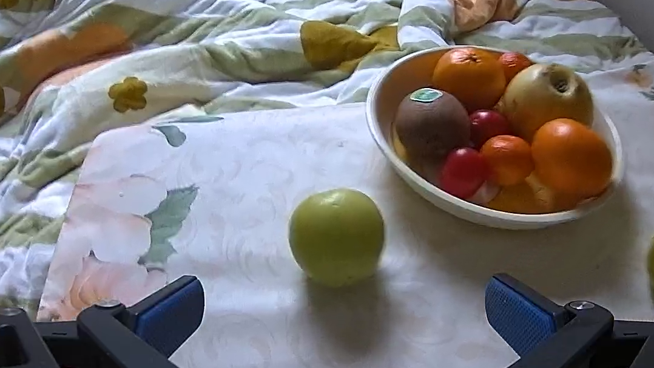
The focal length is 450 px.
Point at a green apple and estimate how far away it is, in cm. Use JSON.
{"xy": [338, 225], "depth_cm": 23.3}
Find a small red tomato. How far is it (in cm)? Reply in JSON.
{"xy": [466, 167], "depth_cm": 28.2}
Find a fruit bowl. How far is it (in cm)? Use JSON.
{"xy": [409, 74], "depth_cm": 36.3}
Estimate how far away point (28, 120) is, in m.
0.64
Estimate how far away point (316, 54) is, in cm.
72.0
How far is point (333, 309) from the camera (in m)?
0.25
